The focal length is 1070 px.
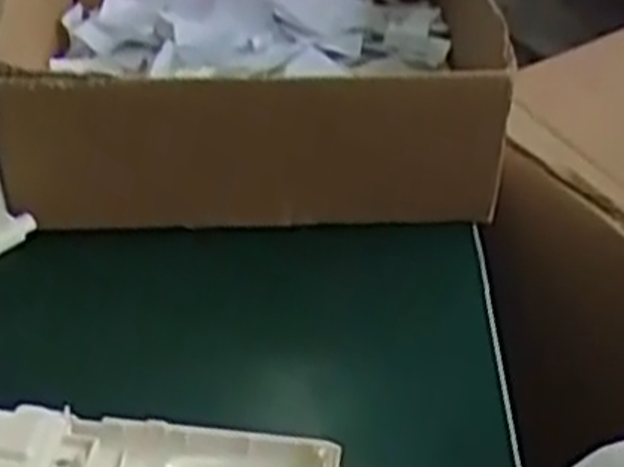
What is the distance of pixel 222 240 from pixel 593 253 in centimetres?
15.6

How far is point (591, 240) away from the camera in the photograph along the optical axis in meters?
0.456

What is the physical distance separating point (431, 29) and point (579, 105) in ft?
0.273

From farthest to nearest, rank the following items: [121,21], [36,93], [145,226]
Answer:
[121,21], [145,226], [36,93]

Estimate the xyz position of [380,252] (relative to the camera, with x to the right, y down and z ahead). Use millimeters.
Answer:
(29, 8, 452)

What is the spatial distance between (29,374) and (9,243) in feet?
0.253

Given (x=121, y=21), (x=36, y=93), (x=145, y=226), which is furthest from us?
(x=121, y=21)

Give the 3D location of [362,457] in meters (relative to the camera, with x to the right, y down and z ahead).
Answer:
(0.025, 0.110, 0.529)

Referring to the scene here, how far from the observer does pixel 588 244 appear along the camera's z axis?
1.496 ft

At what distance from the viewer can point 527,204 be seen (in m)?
0.468

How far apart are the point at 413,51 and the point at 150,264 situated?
0.539ft

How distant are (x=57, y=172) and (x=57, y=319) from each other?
0.237ft

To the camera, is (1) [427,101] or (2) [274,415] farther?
(2) [274,415]

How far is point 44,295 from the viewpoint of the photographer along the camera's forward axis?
43.9 cm

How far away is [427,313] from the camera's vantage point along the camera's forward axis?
0.482 meters

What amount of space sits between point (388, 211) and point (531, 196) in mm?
75

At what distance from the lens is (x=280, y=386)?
1.648 ft

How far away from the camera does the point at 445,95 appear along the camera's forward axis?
1.278 ft

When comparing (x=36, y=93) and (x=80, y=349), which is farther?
(x=80, y=349)

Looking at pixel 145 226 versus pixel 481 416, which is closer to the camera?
pixel 145 226

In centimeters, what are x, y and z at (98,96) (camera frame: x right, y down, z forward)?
(-7.8, -5.0, 38.7)

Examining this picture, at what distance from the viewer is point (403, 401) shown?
51.7 cm

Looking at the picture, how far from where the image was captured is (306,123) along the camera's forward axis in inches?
15.62
